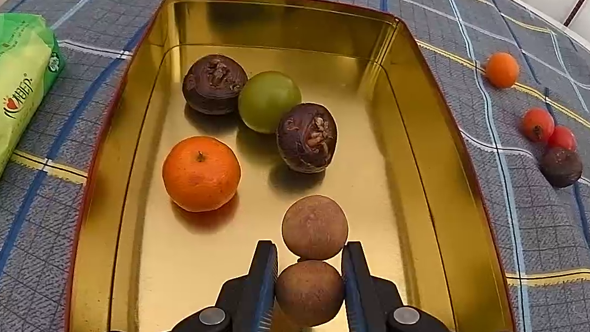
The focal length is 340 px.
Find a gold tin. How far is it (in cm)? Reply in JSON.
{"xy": [444, 144], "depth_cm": 18.0}
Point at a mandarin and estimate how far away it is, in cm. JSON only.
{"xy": [202, 173], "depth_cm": 14.9}
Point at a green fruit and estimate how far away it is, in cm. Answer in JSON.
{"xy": [270, 101], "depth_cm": 18.2}
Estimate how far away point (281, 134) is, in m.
0.174
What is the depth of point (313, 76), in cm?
24.6
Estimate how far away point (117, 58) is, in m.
0.222
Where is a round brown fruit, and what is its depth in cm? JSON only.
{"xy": [310, 293], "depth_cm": 10.0}
